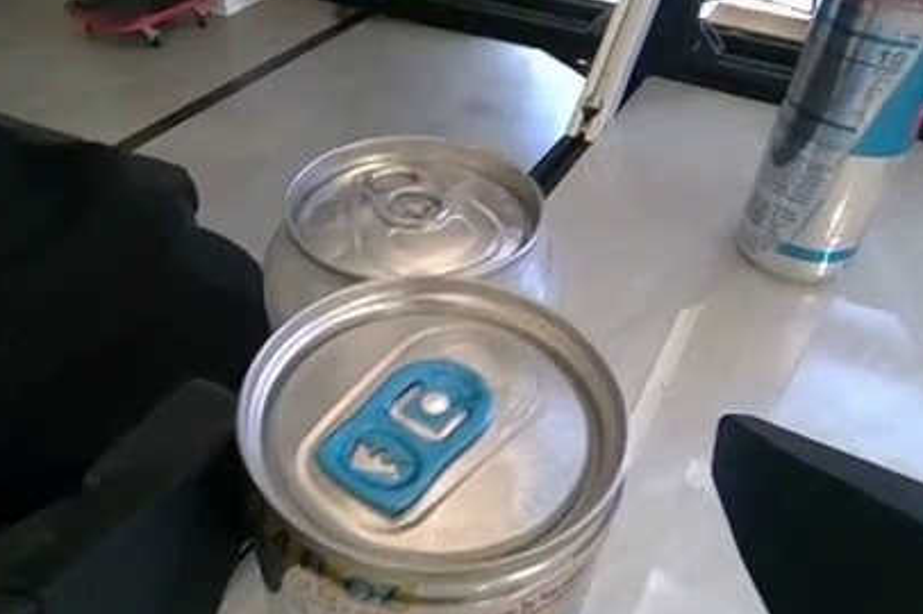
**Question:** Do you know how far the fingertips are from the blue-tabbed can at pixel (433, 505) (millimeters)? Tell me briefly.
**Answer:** Around 27 mm, I'd say.

